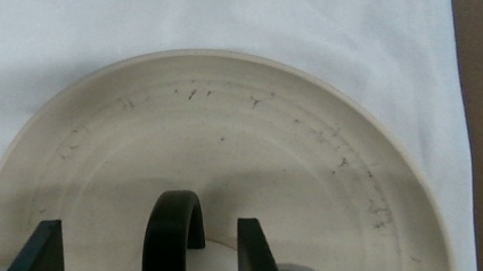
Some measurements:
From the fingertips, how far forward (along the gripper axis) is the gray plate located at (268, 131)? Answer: about 51 mm
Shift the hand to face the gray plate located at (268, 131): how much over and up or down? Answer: right by 54 mm / up by 28 mm
